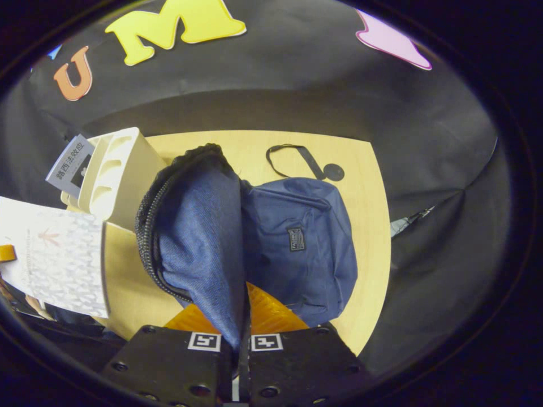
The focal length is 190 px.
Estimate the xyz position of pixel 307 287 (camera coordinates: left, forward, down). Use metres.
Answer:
(-0.076, 0.314, 0.174)

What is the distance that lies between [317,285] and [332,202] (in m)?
0.179

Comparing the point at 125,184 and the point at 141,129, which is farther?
the point at 141,129

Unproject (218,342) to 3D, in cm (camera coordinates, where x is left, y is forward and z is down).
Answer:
(1.9, 5.6, 6.8)

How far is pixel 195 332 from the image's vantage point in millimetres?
60

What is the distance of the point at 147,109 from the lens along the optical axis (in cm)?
42.6

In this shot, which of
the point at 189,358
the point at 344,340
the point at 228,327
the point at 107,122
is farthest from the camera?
the point at 107,122

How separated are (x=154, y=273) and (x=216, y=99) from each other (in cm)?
49.2

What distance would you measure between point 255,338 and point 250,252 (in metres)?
0.280

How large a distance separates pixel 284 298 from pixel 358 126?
520 millimetres

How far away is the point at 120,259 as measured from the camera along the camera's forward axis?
15.38 inches

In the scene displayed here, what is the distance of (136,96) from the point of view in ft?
1.187

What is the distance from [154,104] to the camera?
40.9 centimetres

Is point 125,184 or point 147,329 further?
point 125,184

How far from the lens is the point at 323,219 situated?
1.212 feet

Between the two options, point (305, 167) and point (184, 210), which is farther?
point (305, 167)

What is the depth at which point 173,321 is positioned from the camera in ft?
0.225

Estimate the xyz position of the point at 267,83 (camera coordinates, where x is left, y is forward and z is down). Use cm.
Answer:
(-0.9, 34.6, -31.4)

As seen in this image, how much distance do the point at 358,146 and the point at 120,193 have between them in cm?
65.2

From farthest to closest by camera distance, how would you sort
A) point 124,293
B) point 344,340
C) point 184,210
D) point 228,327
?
point 124,293, point 344,340, point 184,210, point 228,327

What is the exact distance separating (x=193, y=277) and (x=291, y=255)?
28.3 centimetres

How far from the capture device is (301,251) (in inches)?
13.84

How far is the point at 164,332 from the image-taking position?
0.174 feet
